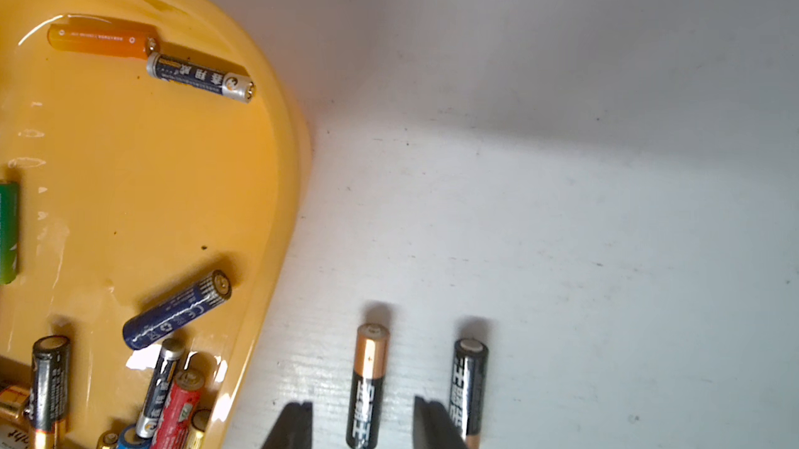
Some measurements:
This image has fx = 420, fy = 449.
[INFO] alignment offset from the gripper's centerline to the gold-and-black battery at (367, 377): right: 0.1 in, down: 2.1 in
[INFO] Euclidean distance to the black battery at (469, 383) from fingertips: 3.5 in
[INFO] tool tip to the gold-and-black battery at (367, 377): 3.1 in
